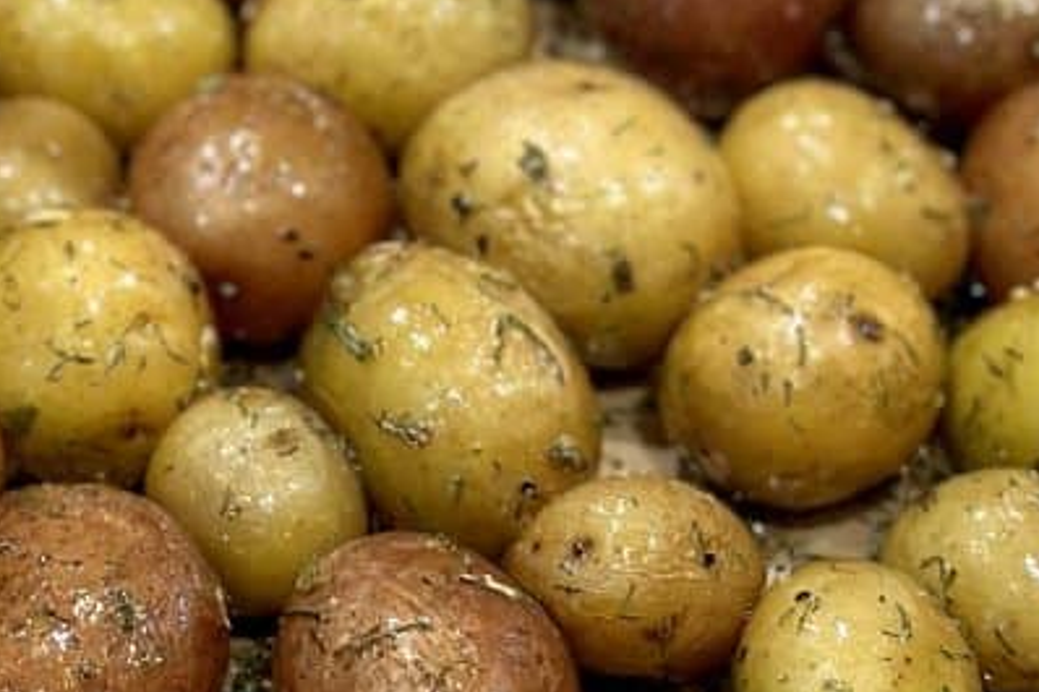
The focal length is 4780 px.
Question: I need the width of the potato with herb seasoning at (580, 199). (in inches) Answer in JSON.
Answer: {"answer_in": 1.6}

